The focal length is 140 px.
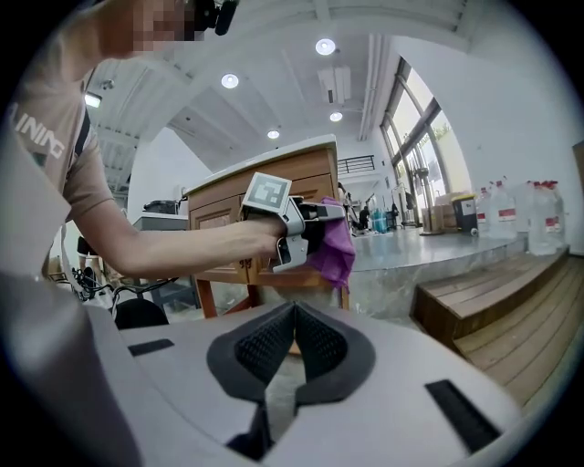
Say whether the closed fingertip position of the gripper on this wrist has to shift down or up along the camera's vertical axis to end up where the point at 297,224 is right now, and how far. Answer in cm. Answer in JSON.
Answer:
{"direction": "up", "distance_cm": 7.0}

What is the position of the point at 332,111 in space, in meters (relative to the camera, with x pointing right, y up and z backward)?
(1.643, 5.644, -4.875)

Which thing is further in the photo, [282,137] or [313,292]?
[282,137]

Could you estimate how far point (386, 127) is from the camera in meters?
4.086

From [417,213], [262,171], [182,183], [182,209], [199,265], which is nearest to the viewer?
[199,265]

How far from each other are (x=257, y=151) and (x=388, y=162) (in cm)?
684.0

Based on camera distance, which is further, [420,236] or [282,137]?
[282,137]

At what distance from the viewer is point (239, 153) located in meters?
7.231

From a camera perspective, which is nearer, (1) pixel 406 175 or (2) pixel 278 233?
(2) pixel 278 233

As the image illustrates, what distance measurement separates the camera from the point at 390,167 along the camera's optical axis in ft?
14.963

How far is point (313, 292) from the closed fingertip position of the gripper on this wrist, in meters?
0.694

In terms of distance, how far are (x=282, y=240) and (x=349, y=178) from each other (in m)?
6.832

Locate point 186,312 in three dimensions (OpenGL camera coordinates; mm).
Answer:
(-936, -654, -898)

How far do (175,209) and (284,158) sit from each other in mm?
2501

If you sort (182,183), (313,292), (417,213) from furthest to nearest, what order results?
(417,213)
(182,183)
(313,292)

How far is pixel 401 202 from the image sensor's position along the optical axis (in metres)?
4.219

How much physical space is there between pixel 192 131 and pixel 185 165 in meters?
3.975

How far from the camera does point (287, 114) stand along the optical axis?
521.1cm

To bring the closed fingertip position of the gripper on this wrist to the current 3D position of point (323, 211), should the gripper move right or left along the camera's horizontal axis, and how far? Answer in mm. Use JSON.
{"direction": "right", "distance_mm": 56}

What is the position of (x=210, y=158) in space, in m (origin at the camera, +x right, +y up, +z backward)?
(-5.072, 4.586, -6.702)

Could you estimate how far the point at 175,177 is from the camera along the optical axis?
275.4 centimetres

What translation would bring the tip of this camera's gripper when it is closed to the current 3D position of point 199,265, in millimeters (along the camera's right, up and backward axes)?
(-138, 8, -72)

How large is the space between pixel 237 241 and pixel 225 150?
9346mm

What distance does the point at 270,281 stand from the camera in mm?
384

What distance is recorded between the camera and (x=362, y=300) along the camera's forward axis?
0.673 meters

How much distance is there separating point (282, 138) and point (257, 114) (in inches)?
72.52

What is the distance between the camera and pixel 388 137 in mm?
4233
